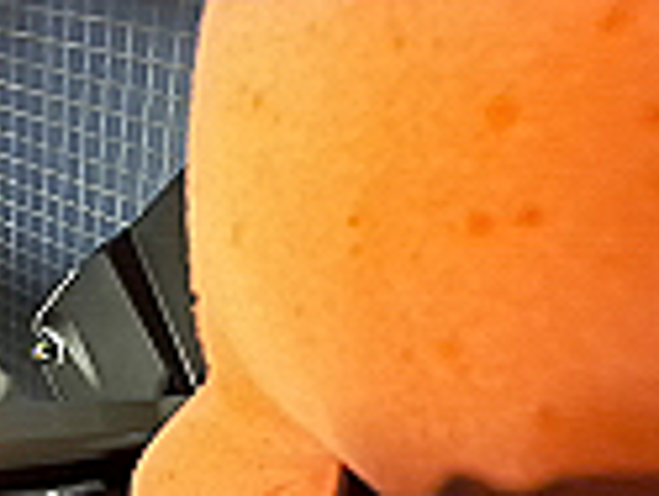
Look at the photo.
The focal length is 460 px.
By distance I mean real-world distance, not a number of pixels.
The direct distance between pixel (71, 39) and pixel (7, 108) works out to 246 millimetres.
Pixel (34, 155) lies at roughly 975 millimetres from the camera.
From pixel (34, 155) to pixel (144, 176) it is 309 millimetres.
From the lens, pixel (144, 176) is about 874 millimetres away.
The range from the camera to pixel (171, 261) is 573 millimetres.
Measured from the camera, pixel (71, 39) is 866 millimetres away.
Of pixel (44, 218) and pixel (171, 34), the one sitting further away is pixel (44, 218).
